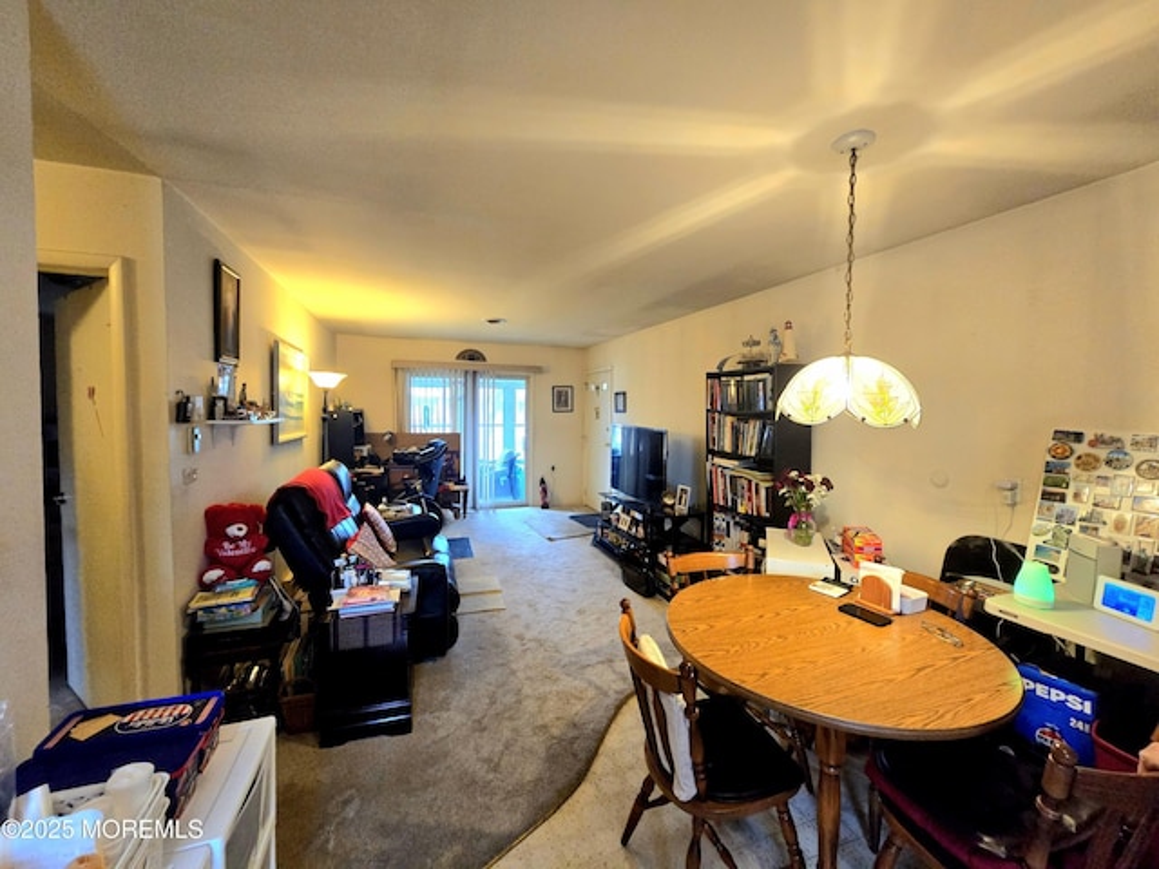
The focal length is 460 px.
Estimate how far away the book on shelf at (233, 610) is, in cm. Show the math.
Endpoints: (189, 616), (278, 598)
Actual span ≈ 41.7 cm
Apparent span = √((278 - 189)² + (616 - 598)²) = 91 px
Depth = focal length × actual span / apparent span = 460 × 41.7 / 91 = 210.8 cm
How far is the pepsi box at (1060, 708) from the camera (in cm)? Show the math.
Endpoints: (1018, 665), (1092, 765)
Actual span ≈ 41.6 cm
Apparent span = √((1092 - 1018)² + (765 - 665)²) = 124 px
Depth = focal length × actual span / apparent span = 460 × 41.6 / 124 = 154.3 cm
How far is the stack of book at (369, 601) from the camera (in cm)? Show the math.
Endpoints: (332, 603), (400, 598)
Actual span ≈ 31.3 cm
Apparent span = √((400 - 332)² + (603 - 598)²) = 68 px
Depth = focal length × actual span / apparent span = 460 × 31.3 / 68 = 211.7 cm
